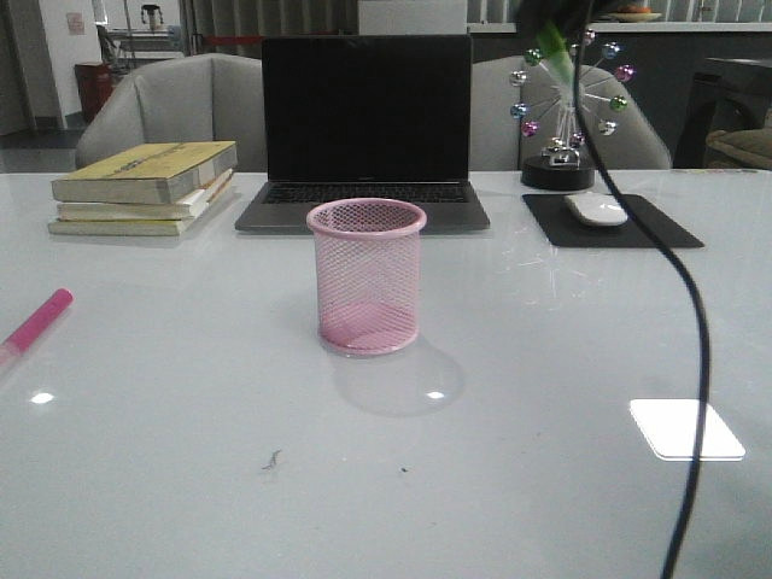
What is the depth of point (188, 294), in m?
0.549
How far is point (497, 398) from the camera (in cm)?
39.9
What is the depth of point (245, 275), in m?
0.588
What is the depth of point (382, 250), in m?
0.418
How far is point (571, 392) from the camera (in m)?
0.405
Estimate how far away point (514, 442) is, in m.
0.359
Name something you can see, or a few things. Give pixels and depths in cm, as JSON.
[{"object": "pink highlighter pen", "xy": [62, 299], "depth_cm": 50.8}, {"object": "olive cushion seat", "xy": [753, 147], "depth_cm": 155.3}, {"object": "pink mesh pen holder", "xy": [368, 246], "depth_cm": 41.5}, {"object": "middle white book", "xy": [183, 209], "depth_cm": 69.7}, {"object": "grey laptop", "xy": [374, 115], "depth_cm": 86.5}]
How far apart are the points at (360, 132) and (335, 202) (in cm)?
42.7
